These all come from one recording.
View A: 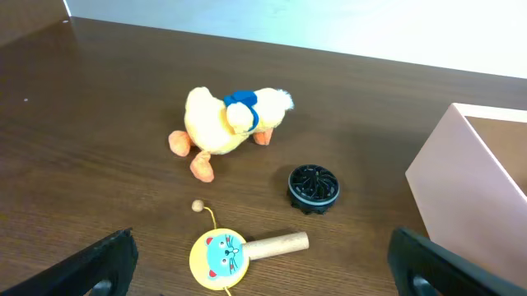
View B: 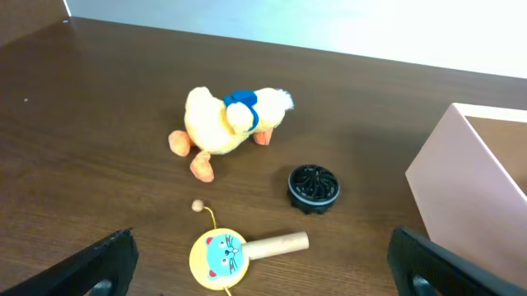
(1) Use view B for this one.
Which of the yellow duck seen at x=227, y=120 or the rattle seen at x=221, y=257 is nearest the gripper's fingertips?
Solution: the rattle
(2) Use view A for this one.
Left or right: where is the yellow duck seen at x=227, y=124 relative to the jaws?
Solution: left
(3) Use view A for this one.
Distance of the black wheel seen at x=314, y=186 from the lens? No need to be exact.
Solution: approx. 11 inches
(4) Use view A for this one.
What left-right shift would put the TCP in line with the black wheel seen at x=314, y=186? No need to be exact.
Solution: 2 inches right
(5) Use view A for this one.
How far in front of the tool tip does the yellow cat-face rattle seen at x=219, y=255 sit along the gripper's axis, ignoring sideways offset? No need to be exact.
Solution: approx. 3 inches
